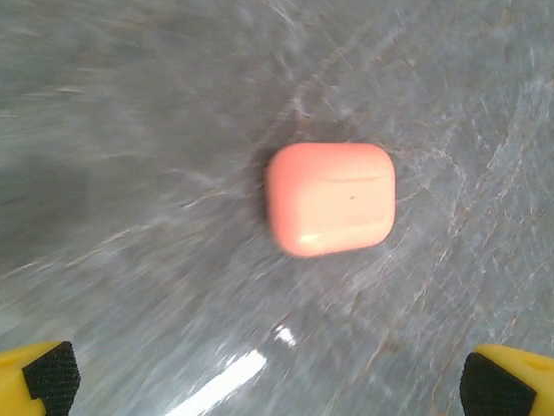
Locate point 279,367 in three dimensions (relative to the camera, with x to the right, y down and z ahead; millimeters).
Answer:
(1, 68, 167)

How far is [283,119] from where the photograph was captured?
0.539ft

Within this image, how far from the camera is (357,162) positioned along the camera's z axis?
159 millimetres

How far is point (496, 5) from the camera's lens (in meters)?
0.239

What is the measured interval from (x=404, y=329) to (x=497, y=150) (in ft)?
0.414

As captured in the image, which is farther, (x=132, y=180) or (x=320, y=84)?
(x=320, y=84)

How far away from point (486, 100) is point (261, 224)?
16.7 centimetres

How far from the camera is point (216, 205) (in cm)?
15.0

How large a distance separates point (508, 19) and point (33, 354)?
0.965ft

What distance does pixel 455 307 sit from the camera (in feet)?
0.749

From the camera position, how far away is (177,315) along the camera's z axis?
0.143m

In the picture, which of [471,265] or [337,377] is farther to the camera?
[471,265]

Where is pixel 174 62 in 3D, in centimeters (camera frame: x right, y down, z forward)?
(-3.7, -5.2, 14.0)

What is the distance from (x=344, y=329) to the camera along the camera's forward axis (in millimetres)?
185

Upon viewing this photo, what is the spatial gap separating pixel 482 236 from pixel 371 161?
12.0cm

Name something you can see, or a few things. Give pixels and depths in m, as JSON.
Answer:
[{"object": "case", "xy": [331, 197], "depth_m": 0.152}]

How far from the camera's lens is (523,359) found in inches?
3.20

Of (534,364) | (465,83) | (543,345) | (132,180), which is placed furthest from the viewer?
(543,345)
